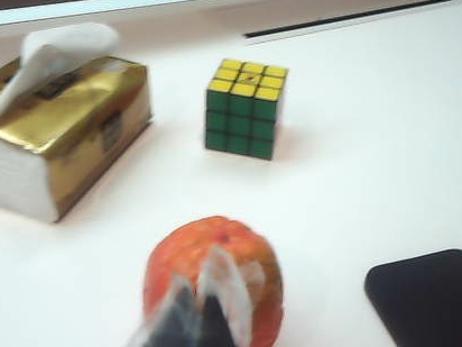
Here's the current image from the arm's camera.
Input: A vertical partition drawn in the image halfway between the cube at 243,93 and the gold tissue pack splits the picture in two. Which part holds the gold tissue pack: right or left?
(A) right (B) left
Output: (B)
Input: To slide the gold tissue pack to the nearest side edge of the photo, which way should it move, right or left?
(A) left (B) right
Output: (A)
